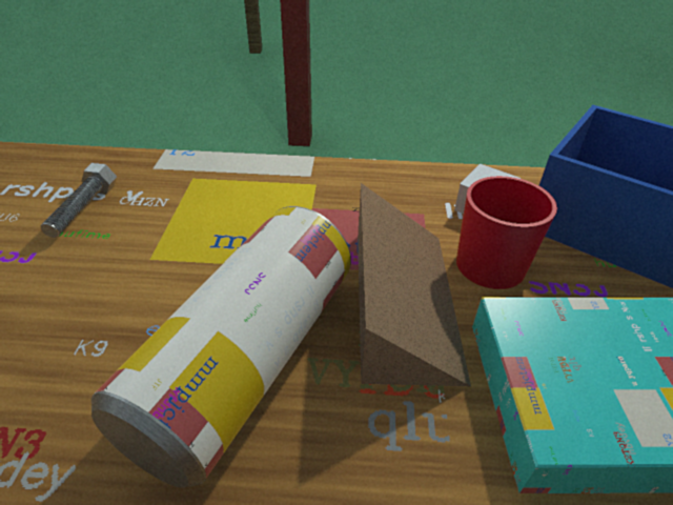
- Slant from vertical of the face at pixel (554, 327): 90°
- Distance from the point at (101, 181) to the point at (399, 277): 22.7 cm
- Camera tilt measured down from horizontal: 42°
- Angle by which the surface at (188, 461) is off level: 75°
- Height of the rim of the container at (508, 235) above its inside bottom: 4.6 cm
